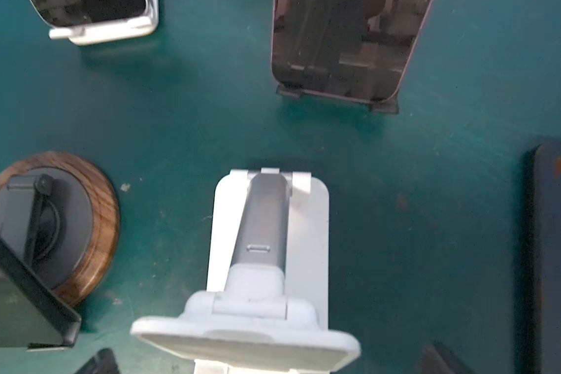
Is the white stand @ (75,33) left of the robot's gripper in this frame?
yes
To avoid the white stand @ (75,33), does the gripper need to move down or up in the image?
down
